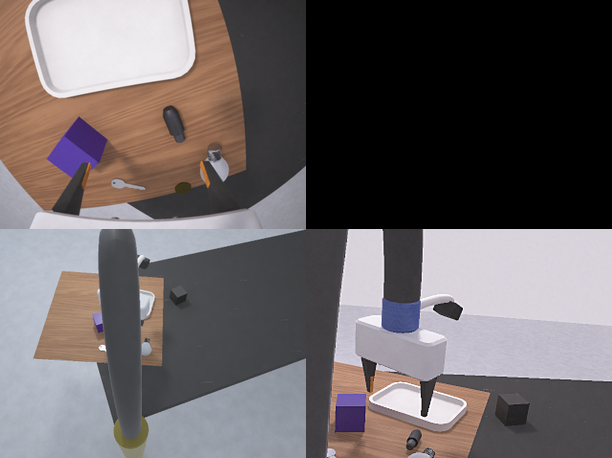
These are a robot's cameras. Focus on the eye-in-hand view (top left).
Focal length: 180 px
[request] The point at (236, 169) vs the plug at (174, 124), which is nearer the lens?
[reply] the plug at (174, 124)
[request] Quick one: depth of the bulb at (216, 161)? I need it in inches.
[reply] about 7.9 inches
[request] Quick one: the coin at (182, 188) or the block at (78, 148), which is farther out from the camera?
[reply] the coin
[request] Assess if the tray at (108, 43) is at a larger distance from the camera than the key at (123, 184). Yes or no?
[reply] no
